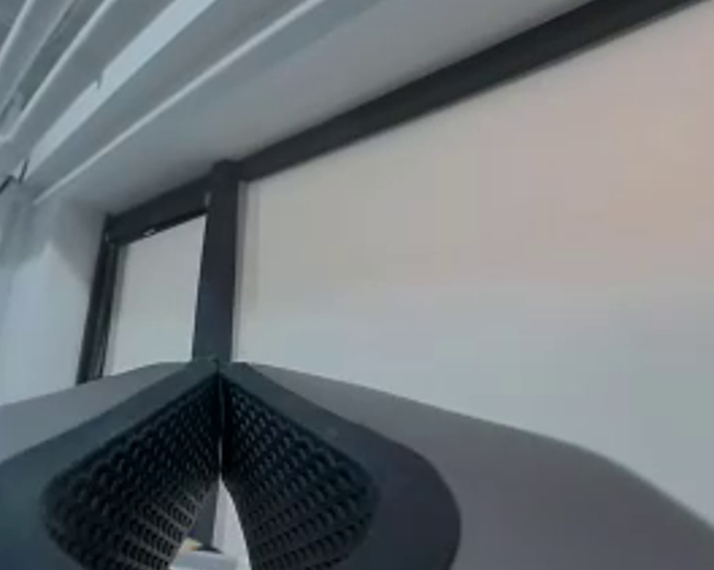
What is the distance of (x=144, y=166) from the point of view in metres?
1.296

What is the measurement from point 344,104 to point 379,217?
0.317 m

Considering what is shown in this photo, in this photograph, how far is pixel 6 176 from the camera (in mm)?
1600

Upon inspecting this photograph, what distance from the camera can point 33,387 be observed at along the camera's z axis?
150.6 cm

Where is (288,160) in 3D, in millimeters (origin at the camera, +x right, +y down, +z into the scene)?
(-199, -371, 1195)

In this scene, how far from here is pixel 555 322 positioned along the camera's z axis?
0.815m

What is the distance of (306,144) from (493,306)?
2.200ft

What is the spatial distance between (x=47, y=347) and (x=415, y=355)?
1598mm

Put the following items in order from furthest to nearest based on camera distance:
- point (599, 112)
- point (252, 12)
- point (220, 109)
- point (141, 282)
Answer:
1. point (141, 282)
2. point (220, 109)
3. point (252, 12)
4. point (599, 112)

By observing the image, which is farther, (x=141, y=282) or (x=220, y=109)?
(x=141, y=282)

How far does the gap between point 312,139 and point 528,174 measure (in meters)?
0.599

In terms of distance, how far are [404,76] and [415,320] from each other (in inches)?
22.61

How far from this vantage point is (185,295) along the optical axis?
140.7 cm

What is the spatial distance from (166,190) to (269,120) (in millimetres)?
683

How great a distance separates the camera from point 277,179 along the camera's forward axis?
123.7 cm

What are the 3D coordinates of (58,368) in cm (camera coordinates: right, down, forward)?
(-130.7, 47.3, 159.9)

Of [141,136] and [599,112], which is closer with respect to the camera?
[599,112]

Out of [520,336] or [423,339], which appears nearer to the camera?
[520,336]

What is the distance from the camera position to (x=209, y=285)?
1.263m

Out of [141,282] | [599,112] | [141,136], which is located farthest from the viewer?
[141,282]

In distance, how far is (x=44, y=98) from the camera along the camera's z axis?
1061mm

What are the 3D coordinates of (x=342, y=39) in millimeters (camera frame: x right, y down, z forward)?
(-7, -520, 787)

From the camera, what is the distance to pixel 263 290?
48.22 inches
